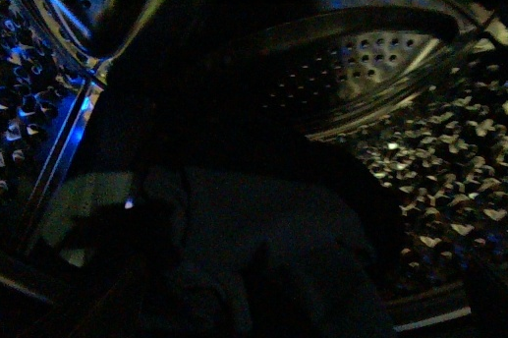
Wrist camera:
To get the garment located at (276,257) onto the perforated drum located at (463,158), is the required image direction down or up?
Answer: Up
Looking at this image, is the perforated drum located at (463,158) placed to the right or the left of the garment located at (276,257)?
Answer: Right
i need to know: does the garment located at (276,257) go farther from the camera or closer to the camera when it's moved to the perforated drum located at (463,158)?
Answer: Farther
